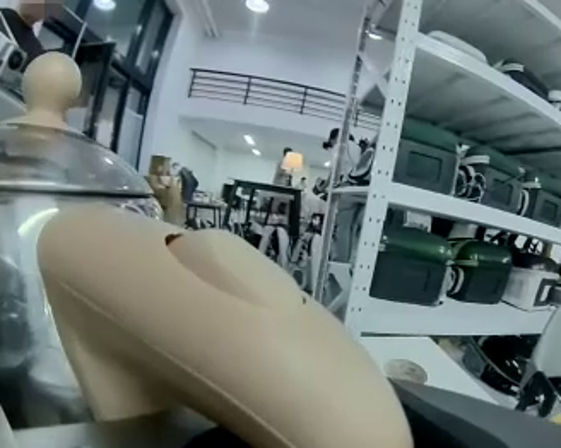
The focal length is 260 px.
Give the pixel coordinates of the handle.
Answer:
(236,356)

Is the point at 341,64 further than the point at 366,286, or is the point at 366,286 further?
the point at 341,64

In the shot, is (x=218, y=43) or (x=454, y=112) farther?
(x=218, y=43)

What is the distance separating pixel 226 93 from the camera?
6734 millimetres

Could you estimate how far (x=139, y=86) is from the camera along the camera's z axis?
5.215 m

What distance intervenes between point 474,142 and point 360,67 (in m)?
0.732

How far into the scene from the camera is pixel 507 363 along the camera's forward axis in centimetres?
83.6

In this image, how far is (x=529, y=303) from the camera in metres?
0.746

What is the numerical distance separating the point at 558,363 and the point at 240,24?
8010 millimetres

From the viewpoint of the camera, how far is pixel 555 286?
29.99 inches

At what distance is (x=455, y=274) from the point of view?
0.836 m

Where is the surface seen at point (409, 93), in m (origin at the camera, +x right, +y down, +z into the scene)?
(0.466, -0.521, 0.866)

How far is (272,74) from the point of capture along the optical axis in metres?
6.501

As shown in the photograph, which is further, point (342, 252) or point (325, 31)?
point (325, 31)

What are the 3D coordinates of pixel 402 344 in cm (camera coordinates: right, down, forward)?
(18.2, 18.7, 33.9)

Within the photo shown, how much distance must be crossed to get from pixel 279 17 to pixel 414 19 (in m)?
6.425

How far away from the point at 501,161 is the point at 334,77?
6722 millimetres

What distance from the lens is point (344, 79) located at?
20.827ft
